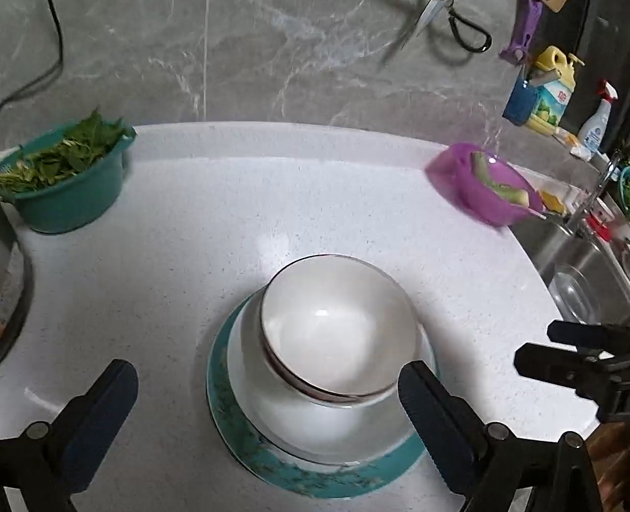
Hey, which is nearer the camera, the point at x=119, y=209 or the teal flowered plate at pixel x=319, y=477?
the teal flowered plate at pixel x=319, y=477
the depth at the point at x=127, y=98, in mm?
around 350 mm
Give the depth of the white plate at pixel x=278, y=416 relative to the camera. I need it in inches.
around 6.6 in
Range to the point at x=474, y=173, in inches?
around 19.9 in
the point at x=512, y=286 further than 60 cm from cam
no
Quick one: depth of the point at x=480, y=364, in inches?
around 12.2 in
